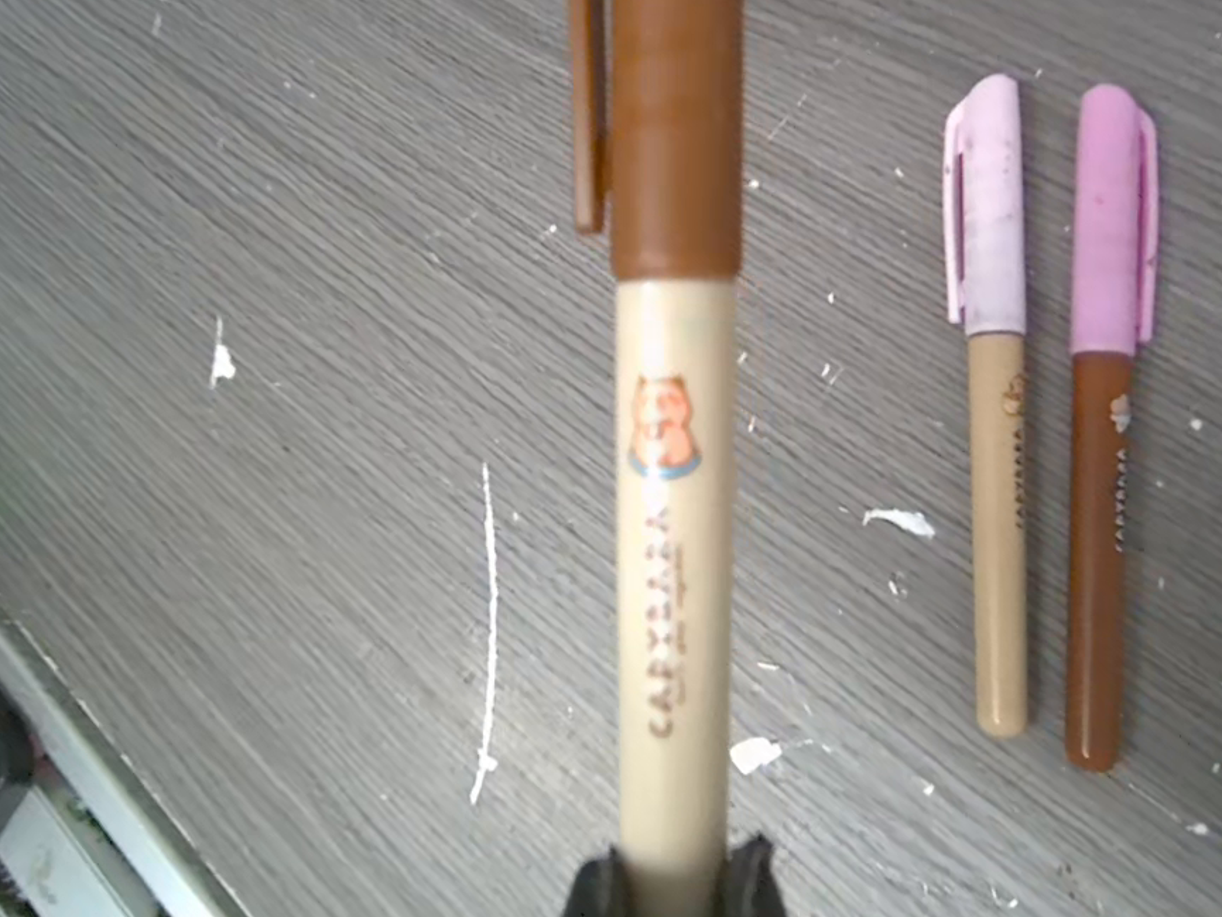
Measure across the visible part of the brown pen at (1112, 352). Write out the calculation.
True size: about 13.7 cm
Opposite edges: (1103, 770), (1119, 88)
Apparent size = sqrt((1119 - 1103)^2 + (770 - 88)^2) = 682 px
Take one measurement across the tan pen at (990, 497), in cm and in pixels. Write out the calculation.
True size: about 13.6 cm
Opposite edges: (979, 82), (997, 735)
Apparent size = sqrt((997 - 979)^2 + (735 - 82)^2) = 653 px
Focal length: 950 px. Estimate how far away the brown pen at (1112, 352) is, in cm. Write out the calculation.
Distance from the camera = focal length * true size / apparent size = 950 * 13.7 / 682 = 19.1 cm
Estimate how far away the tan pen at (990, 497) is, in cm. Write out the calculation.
Distance from the camera = focal length * true size / apparent size = 950 * 13.6 / 653 = 19.8 cm
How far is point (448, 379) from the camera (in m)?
0.27
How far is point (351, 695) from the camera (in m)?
0.26
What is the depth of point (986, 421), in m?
0.21
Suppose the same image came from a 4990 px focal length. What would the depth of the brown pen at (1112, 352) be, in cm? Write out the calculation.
Distance from the camera = focal length * true size / apparent size = 4990 * 13.7 / 682 = 100.2 cm
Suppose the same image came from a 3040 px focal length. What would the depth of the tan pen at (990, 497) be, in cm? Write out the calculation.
Distance from the camera = focal length * true size / apparent size = 3040 * 13.6 / 653 = 63.3 cm
